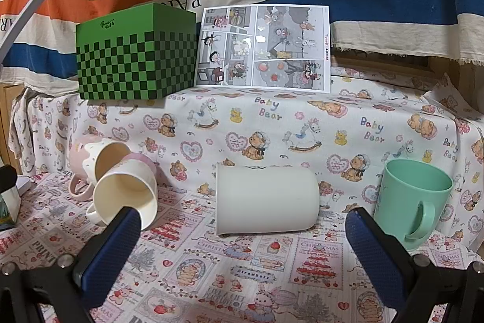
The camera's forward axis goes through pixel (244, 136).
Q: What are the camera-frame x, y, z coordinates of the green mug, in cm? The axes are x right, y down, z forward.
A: (16.9, 5.1, 19.1)
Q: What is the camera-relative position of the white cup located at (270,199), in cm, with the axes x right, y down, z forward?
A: (2.7, 6.1, 23.8)
